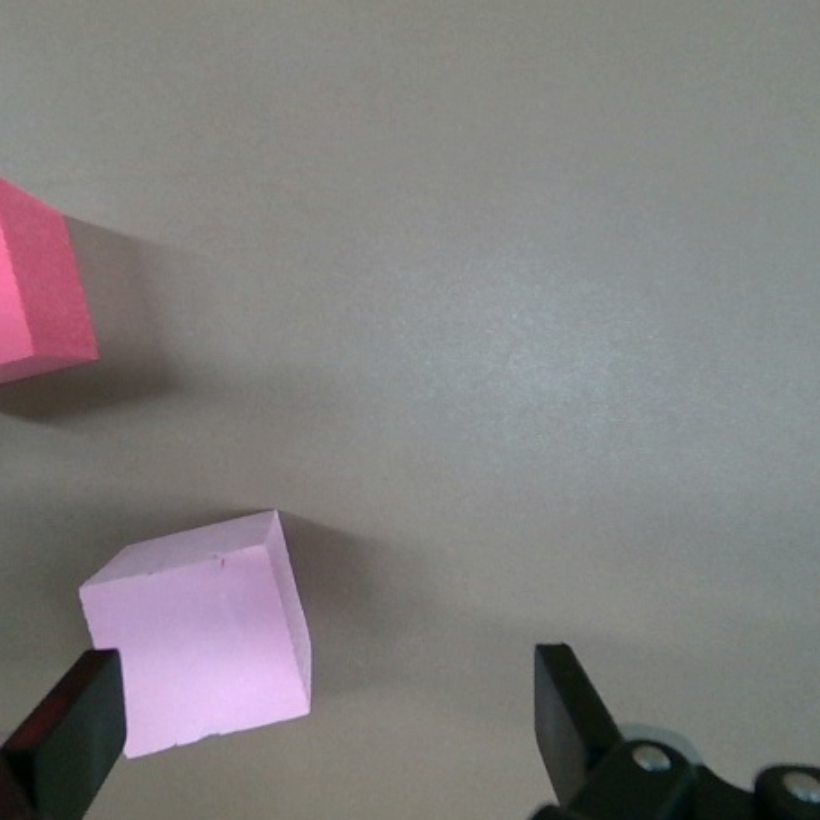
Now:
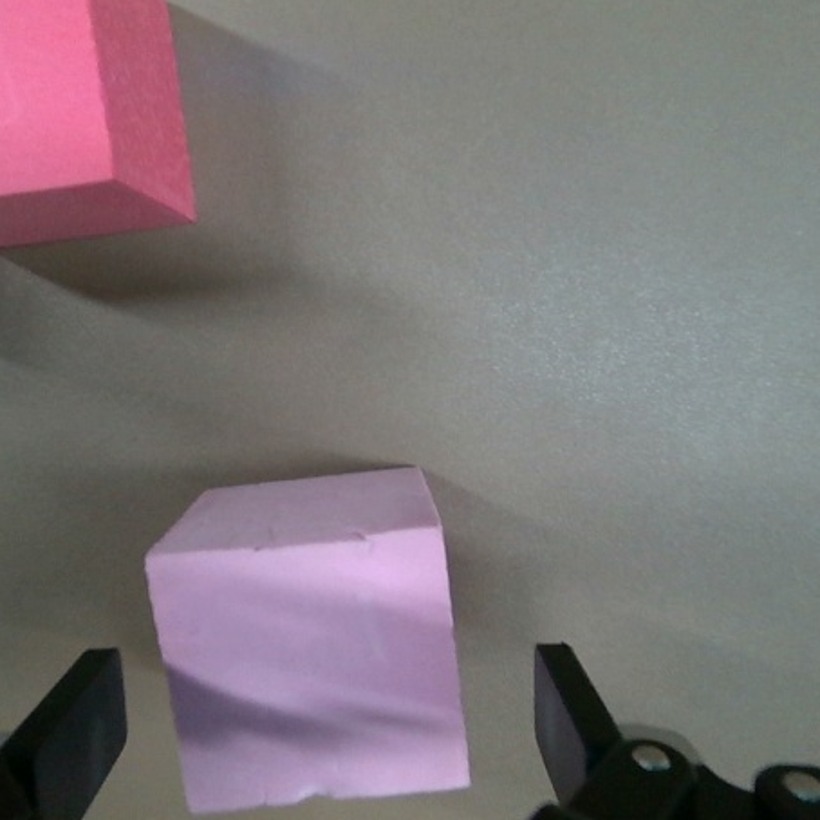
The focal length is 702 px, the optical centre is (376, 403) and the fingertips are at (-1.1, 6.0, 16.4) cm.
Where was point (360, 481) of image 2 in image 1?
[230, 524]
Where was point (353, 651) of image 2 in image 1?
[220, 633]
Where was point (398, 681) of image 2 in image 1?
[251, 649]
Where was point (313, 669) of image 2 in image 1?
[196, 648]
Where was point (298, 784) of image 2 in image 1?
[197, 729]
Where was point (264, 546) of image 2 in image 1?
[154, 571]
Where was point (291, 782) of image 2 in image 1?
[192, 728]
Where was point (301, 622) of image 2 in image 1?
[185, 618]
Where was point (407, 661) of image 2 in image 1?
[255, 635]
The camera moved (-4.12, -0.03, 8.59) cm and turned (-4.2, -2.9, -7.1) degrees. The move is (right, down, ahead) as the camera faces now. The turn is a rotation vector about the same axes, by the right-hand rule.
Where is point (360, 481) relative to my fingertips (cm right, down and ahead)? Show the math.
In image 1: (230, 524)
Lens distortion: small
Corrected for the turn = (230, 524) rotated by (4.2, 2.9, 7.1) degrees = (257, 454)
Shift in x = 257 − 360 = -103 px
Pixels from centre = 257 − 376 = -119 px
Depth = (focal length × move right − pixels from centre × move ahead) / shift = (702 × (-4.12) − (-119) × 8.59) / (-103) = (-2892.24 − (-1022.21)) / (-103) = -1870.03 / (-103) = 18.2 cm
Right of the camera = (x − centre x) × depth / focal length = (360 − 376) × 18.2 / 702 = -0.4 cm
Down from the camera = (y − centre y) × depth / focal length = (481 − 403) × 18.2 / 702 = 2.0 cm
Offset = (right, down, depth) − fingertips = (-0.4, 2.0, 18.2) − (-1.1, 6.0, 16.4) = (0.7, -4.0, 1.8) cm
Is that point where the fingertips would close? no
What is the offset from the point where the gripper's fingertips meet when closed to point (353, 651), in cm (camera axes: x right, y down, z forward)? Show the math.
In image 1: (220, 633)
Lens distortion: small
Corrected for the turn = (220, 633) rotated by (4.2, 2.9, 7.1) degrees = (236, 557)
Shift in x = 236 − 353 = -117 px
Pixels from centre = 236 − 376 = -140 px
Depth = (focal length × move right − pixels from centre × move ahead) / shift = (702 × (-4.12) − (-140) × 8.59) / (-117) = (-2892.24 − (-1202.6)) / (-117) = -1689.64 / (-117) = 14.4 cm
Right of the camera = (x − centre x) × depth / focal length = (353 − 376) × 14.4 / 702 = -0.5 cm
Down from the camera = (y − centre y) × depth / focal length = (651 − 403) × 14.4 / 702 = 5.1 cm
Offset = (right, down, depth) − fingertips = (-0.5, 5.1, 14.4) − (-1.1, 6.0, 16.4) = (0.6, -0.9, -2.0) cm
Is that point where the fingertips would close? maybe
